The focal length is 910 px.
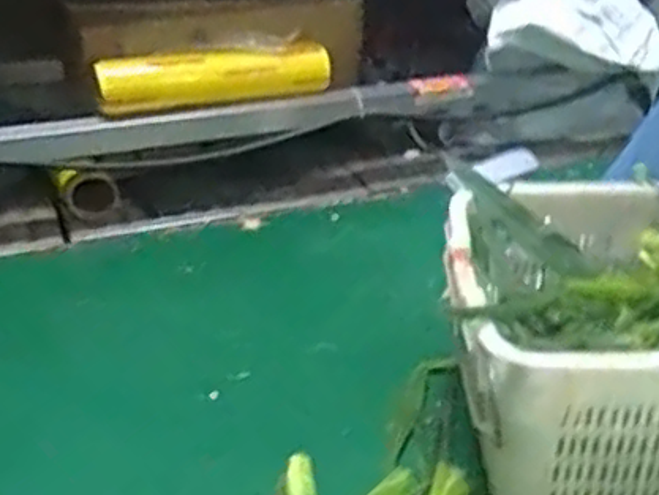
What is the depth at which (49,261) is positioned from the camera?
1.690 metres

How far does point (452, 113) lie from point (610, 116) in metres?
0.410

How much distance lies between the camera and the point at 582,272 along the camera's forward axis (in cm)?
119.9

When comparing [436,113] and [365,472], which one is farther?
[436,113]

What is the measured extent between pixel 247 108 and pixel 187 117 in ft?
0.371

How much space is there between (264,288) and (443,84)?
624 millimetres

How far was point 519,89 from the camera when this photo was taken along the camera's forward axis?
1959mm

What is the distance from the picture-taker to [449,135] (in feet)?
6.618

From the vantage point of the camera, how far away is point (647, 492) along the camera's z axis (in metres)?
1.007

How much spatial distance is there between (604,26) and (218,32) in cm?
79.5

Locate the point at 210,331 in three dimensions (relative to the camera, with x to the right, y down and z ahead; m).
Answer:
(-0.180, 0.133, 1.470)

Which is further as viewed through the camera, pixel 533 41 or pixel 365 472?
pixel 533 41

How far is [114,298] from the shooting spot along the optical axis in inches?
62.31

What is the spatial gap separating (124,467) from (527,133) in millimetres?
1243

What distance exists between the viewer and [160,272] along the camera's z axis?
1.631m

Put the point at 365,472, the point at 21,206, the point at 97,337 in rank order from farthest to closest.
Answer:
the point at 21,206, the point at 97,337, the point at 365,472

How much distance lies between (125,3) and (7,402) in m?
0.797

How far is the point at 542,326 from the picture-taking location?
1.163 metres

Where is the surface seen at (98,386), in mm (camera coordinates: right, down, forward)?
(-328, 203, 1384)

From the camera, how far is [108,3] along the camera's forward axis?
1793mm

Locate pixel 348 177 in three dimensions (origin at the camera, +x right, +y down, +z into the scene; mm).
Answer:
(47, -153, 2033)

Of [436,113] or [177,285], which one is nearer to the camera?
[177,285]

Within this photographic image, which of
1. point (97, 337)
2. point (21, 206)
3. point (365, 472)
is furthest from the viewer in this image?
point (21, 206)
